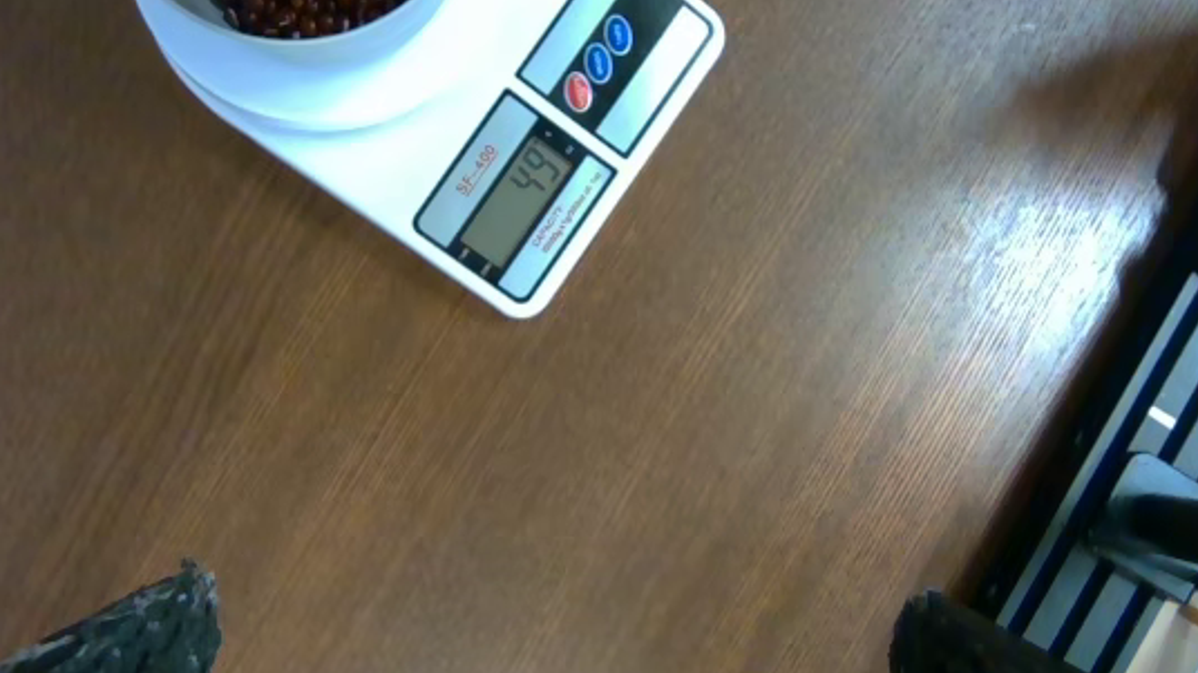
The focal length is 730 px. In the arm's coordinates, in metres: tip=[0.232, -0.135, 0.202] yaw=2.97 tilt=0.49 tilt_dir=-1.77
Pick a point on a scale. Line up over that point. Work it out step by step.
Scale: pixel (479, 135)
Where the gripper would land: (555, 467)
Error right in the picture ≈ -0.032 m
Error up in the picture ≈ 0.133 m
Picture right, in the arm's axes = (cos(yaw), sin(yaw)) = (cos(2.97), sin(2.97)) = (-0.985, 0.171)
Picture up, in the arm's axes = (-sin(yaw), cos(yaw)) = (-0.171, -0.985)
Move = error right × picture right + error up × picture up = -0.032 × (-0.985, 0.171) + 0.133 × (-0.171, -0.985) = (0.009, -0.136) m
Target = tip + move = (0.232, -0.135) + (0.009, -0.136) = (0.241, -0.271) m
Length of the move = √(0.009² + (-0.136)²) = 0.136 m
Lined up to begin with (within 0.02 m)? 0.136 ≥ 0.02, so no
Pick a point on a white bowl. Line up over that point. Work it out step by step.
White bowl: pixel (378, 39)
Where the gripper would land: (555, 467)
Error right in the picture ≈ -0.061 m
Error up in the picture ≈ 0.148 m
Picture right, in the arm's axes = (cos(yaw), sin(yaw)) = (cos(2.97), sin(2.97)) = (-0.985, 0.171)
Picture up, in the arm's axes = (-sin(yaw), cos(yaw)) = (-0.171, -0.985)
Move = error right × picture right + error up × picture up = -0.061 × (-0.985, 0.171) + 0.148 × (-0.171, -0.985) = (0.035, -0.156) m
Target = tip + move = (0.232, -0.135) + (0.035, -0.156) = (0.267, -0.291) m
Length of the move = √(0.035² + (-0.156)²) = 0.160 m
Lined up to begin with (within 0.02 m)? 0.160 ≥ 0.02, so no
